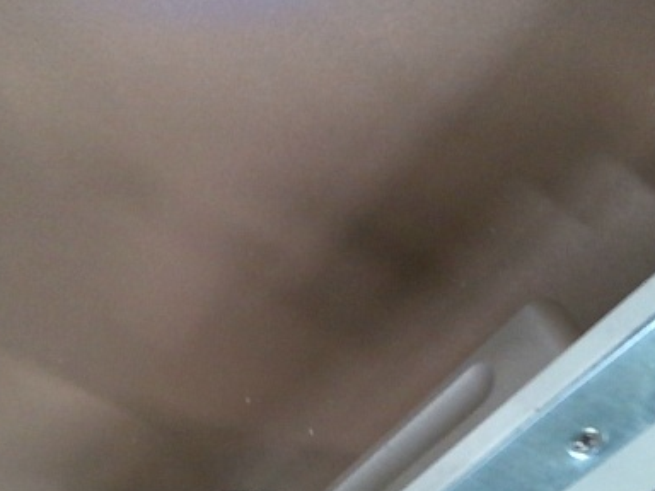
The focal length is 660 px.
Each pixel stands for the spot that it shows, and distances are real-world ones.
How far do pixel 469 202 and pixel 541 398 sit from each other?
0.192 ft

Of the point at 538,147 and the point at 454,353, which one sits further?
the point at 454,353

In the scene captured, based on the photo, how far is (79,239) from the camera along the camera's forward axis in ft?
0.53

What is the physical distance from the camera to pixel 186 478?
0.20 m

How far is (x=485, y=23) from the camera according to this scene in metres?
0.15

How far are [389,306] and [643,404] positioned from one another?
70mm

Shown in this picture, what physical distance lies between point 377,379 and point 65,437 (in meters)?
0.09

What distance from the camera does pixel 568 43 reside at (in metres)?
0.15

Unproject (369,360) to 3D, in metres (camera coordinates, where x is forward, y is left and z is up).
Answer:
(0.182, -0.011, -0.032)

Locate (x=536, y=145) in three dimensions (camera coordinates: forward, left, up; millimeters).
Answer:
(160, -49, 23)

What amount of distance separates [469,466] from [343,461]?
0.260 ft

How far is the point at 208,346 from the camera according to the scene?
178mm

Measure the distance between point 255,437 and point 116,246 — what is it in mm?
71

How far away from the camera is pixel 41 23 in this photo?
14.1 centimetres

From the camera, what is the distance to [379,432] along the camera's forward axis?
0.19m

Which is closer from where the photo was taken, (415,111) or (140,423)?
(415,111)

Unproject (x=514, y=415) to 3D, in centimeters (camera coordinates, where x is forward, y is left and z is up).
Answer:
(12.3, -3.5, -3.2)

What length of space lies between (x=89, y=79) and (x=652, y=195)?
0.448 ft

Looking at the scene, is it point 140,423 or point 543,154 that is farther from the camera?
point 140,423

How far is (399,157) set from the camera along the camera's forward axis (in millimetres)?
159

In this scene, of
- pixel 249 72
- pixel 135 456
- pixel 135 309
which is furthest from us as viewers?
pixel 135 456

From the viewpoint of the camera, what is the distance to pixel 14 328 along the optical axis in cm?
17.2

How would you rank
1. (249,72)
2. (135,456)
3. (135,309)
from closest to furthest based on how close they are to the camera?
(249,72)
(135,309)
(135,456)
